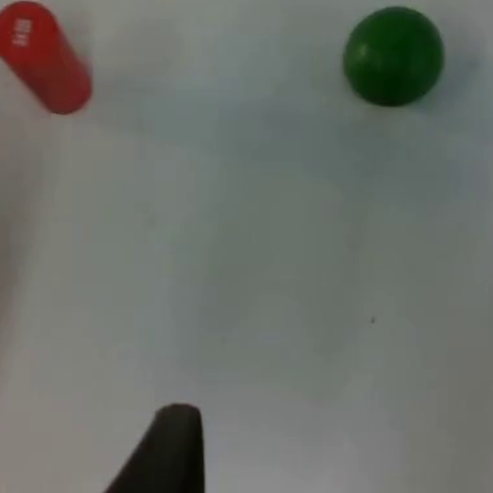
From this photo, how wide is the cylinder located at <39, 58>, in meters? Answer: Around 0.026 meters
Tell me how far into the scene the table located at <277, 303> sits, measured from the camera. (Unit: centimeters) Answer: Around 36.6 centimeters
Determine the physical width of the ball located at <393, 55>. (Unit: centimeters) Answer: Around 4.4 centimeters
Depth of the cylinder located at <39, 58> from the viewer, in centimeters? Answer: Around 33.5 centimeters
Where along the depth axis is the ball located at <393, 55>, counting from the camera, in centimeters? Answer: Around 34.8 centimeters
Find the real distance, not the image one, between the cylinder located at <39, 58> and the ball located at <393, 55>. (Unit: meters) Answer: Around 0.151 meters
